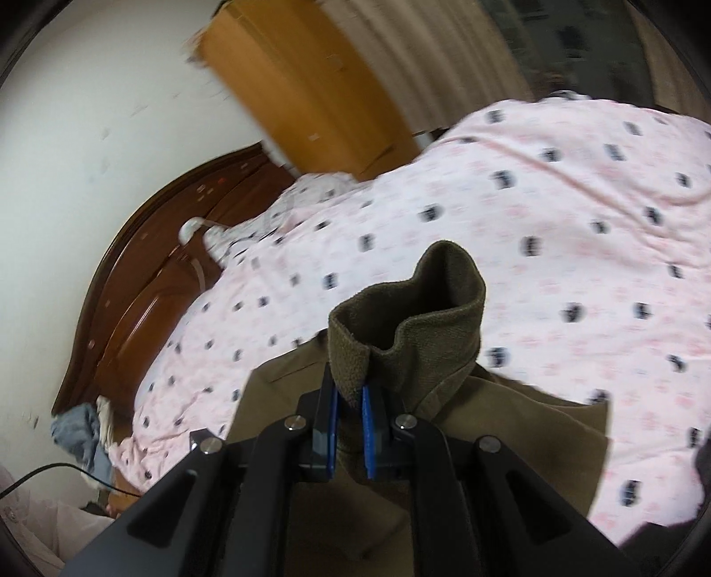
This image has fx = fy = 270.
point 528,342 z distance from camera: 0.36 m
direct distance point 569,325–point 573,240: 0.14 m
depth of point 169,373: 0.78 m
distance camera to point 396,268: 0.49 m
est. distance point 511,365 to point 396,268: 0.26 m
